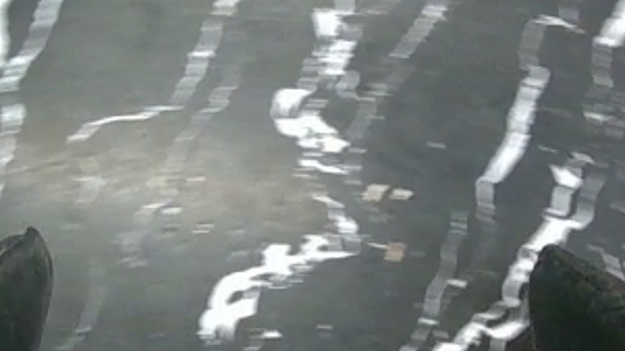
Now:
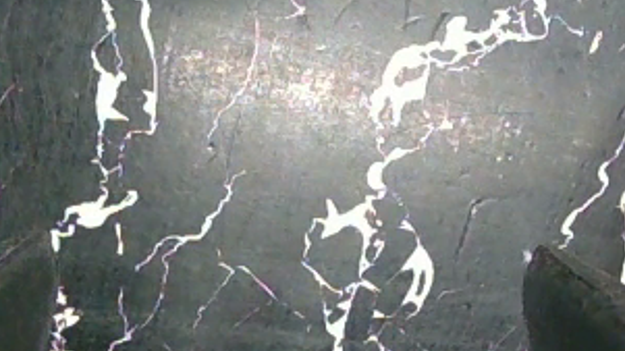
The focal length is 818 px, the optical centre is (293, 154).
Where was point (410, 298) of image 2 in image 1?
out of view
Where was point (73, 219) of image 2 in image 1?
out of view
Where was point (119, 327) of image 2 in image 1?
out of view
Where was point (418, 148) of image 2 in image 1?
out of view
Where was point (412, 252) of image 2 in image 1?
out of view
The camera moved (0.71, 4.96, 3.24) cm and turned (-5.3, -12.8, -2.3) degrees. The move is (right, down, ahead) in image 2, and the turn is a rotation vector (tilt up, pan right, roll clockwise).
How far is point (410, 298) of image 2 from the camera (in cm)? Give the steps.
Same point in image 1: out of view, so can't triangulate
Depth ≈ 29.6 cm
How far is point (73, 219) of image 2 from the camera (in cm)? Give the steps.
Same point in image 1: out of view, so can't triangulate
Depth ≈ 25.5 cm
